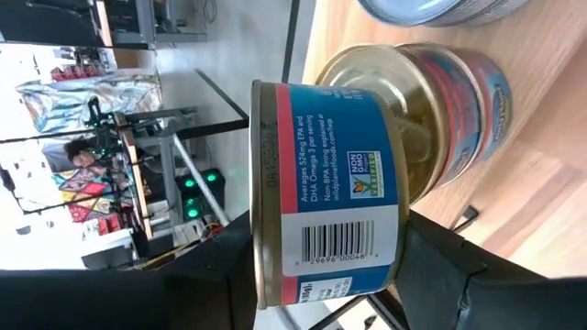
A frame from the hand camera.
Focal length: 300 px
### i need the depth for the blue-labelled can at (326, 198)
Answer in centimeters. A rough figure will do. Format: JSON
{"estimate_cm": 8}

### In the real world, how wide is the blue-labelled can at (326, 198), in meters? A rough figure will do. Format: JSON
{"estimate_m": 0.04}

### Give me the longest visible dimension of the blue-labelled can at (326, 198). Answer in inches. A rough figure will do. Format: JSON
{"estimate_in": 3}

